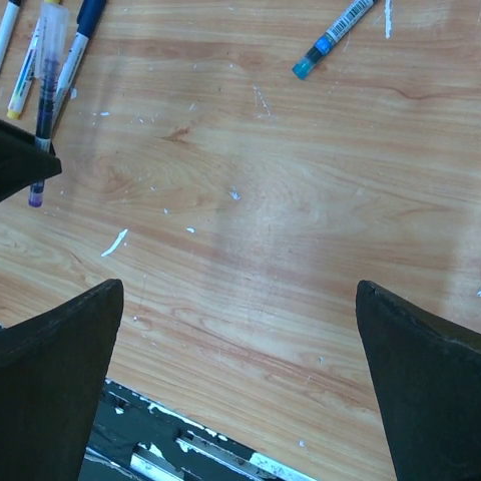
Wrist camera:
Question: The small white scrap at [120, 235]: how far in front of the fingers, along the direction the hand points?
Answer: 12.2 cm

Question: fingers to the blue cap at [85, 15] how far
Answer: 28.3 cm

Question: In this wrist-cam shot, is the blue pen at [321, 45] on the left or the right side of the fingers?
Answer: Right

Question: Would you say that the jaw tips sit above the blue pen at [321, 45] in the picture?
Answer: No

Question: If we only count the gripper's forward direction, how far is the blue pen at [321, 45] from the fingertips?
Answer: 16.4 cm

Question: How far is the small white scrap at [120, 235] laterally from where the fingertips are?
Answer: Left by 9.1 cm

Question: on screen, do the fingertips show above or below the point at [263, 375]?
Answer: Above

